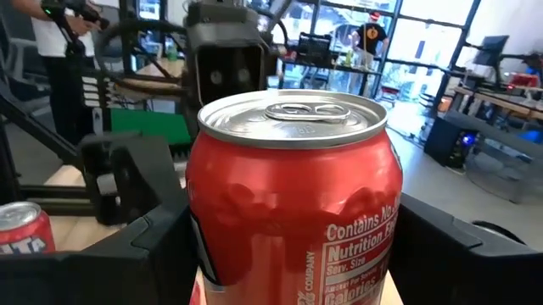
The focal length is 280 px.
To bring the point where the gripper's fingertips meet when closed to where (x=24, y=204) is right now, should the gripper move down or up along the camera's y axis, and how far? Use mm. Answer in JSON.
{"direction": "down", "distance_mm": 54}

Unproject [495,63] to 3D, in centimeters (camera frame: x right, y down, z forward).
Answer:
(262.6, -100.9, 316.6)

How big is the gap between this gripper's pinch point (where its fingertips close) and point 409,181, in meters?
2.937

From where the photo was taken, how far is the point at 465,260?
0.199 feet

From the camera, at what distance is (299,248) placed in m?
0.066

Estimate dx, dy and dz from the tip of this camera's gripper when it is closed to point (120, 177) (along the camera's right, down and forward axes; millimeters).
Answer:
(-89, -4, 35)

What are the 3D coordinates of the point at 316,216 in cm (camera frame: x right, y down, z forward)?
(1.1, 1.5, 6.4)

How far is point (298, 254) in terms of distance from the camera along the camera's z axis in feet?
0.220

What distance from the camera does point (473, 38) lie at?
12.636 feet

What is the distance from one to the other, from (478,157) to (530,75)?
3.148 feet

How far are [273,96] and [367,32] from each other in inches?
178.81

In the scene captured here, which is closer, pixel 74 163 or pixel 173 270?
pixel 173 270

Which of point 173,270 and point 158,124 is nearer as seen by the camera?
point 173,270

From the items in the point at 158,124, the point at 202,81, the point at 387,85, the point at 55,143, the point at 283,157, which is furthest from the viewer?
the point at 387,85

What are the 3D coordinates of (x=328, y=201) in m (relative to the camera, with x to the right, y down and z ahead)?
(0.014, 0.012, 0.064)

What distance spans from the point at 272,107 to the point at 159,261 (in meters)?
0.053

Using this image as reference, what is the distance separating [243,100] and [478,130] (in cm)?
355.8

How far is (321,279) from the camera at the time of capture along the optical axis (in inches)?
2.76

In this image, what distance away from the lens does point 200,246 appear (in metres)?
0.079

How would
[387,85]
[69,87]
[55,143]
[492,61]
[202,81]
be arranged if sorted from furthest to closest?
1. [387,85]
2. [492,61]
3. [69,87]
4. [55,143]
5. [202,81]

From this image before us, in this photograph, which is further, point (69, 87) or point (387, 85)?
point (387, 85)

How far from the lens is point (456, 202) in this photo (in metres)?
2.426

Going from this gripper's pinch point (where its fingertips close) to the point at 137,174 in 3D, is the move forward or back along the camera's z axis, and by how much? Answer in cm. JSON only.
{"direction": "forward", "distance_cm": 3.0}

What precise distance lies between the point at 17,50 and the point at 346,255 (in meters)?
3.333

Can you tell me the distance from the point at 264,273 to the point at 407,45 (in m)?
4.933

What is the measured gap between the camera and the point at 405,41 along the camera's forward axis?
4.201 m

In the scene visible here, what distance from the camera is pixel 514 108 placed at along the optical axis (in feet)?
8.358
